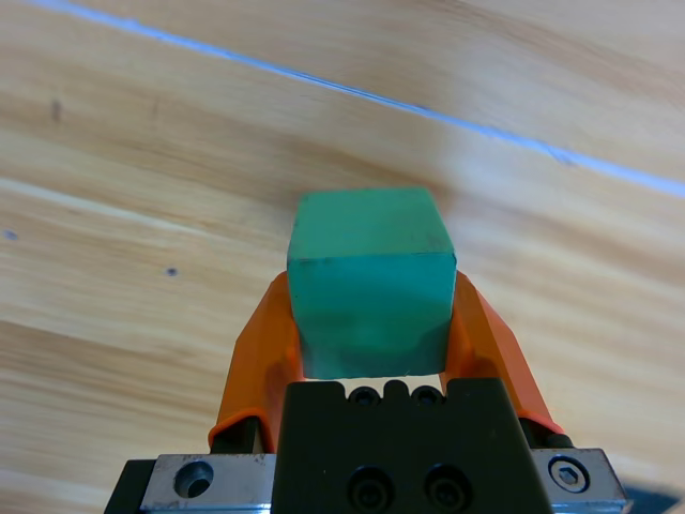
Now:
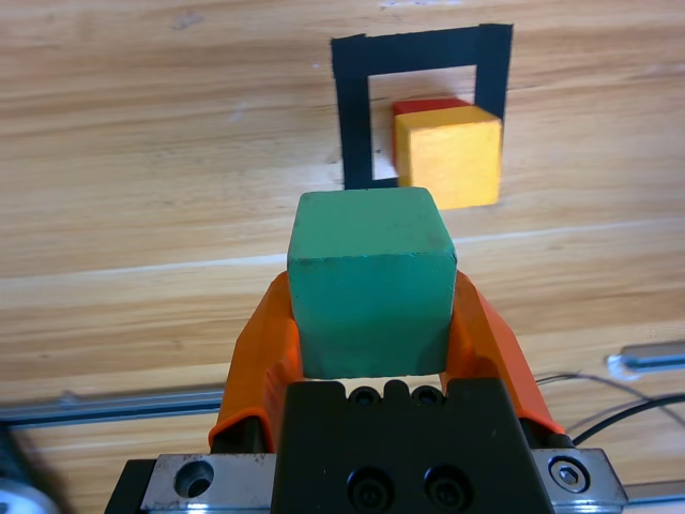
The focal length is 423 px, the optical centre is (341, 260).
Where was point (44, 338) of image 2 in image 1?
out of view
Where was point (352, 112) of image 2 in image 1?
hidden
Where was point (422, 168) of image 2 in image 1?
out of view
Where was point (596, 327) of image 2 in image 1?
out of view
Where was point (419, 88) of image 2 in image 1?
hidden
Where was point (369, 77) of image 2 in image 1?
hidden
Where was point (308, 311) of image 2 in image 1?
moved
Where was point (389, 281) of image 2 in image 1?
moved
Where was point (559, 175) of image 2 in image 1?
out of view
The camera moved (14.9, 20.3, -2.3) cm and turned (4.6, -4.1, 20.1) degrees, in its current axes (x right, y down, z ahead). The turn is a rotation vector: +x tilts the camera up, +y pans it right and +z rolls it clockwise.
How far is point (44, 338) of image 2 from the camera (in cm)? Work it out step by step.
In image 1: out of view, so can't triangulate
Estimated depth ≈ 31.7 cm
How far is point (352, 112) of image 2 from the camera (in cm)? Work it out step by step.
In image 1: hidden, so can't triangulate
Estimated depth ≈ 25.2 cm
